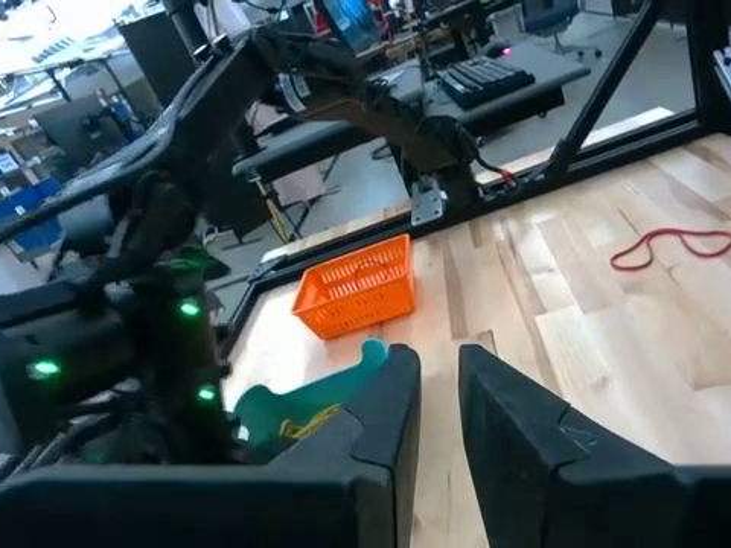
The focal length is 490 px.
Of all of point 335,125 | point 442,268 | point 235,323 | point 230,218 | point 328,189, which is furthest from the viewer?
point 328,189

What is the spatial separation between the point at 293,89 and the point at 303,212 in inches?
143.35

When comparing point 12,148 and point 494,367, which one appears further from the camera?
point 12,148

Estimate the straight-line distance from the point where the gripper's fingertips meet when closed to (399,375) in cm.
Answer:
2.3

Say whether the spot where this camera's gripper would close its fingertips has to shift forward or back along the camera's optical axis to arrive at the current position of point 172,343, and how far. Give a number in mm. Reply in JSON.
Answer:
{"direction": "forward", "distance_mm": 188}

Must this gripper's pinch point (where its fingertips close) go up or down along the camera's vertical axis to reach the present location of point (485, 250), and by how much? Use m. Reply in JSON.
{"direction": "up", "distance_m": 0.051}

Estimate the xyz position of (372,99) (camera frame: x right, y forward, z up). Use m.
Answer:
(0.008, 0.529, 0.186)

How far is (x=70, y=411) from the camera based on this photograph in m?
0.26

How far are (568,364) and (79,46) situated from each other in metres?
5.28

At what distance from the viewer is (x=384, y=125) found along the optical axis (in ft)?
1.90

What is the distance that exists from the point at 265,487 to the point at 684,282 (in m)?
0.50

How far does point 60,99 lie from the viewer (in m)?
4.60

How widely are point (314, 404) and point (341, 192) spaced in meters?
3.70

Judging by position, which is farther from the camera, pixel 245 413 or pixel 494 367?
pixel 245 413

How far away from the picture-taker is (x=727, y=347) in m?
0.36

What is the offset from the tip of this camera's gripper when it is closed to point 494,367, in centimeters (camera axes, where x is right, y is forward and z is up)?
(0.7, -1.8, 0.3)

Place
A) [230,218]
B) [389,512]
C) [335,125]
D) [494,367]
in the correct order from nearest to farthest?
1. [389,512]
2. [494,367]
3. [335,125]
4. [230,218]

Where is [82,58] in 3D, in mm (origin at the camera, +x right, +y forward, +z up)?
(-2491, 4499, 1906)

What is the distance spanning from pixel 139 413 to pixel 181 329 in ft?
0.18

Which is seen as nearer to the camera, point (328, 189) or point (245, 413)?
point (245, 413)

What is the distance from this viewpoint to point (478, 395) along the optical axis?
8.6 centimetres

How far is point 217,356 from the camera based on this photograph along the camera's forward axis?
326mm

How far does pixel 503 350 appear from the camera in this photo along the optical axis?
18.22 inches

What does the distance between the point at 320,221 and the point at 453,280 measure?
314.7cm

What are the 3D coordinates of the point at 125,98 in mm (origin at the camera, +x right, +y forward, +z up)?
(-2200, 4665, 1619)

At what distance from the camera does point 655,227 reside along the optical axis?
52.4cm

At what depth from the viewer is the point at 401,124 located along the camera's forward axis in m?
0.59
